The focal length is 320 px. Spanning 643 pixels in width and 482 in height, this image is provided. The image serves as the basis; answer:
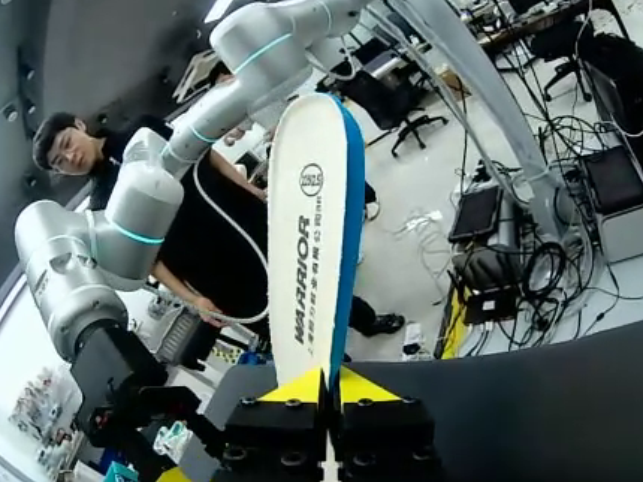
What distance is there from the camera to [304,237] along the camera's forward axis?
0.395 ft

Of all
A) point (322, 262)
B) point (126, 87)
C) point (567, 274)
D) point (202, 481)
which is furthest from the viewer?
point (126, 87)

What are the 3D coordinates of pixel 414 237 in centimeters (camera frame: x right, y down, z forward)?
(58.2, -2.7, 191.7)

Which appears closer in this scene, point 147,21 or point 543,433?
point 543,433

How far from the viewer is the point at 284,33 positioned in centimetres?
45.2

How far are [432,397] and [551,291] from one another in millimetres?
868

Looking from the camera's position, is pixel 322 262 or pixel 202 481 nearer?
pixel 322 262

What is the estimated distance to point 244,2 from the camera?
3575 mm

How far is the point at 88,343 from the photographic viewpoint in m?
0.221

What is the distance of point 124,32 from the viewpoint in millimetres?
2474

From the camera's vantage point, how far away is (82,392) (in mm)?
200

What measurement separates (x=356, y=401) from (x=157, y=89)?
16.644ft

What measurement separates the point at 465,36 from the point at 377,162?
275.5 cm

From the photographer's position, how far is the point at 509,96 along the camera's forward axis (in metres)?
0.724

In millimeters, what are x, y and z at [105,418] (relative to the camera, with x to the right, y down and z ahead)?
(-185, 146, 189)

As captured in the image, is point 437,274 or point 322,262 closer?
point 322,262

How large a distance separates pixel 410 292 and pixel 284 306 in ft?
5.130

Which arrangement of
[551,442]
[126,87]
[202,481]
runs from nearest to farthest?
[551,442] < [202,481] < [126,87]

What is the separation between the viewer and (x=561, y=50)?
1.328m

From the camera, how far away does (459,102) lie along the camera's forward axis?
2.919 meters

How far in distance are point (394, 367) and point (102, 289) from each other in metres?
0.338

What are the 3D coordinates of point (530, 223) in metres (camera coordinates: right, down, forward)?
(0.809, -0.077, 1.038)

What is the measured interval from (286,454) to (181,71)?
5206 millimetres
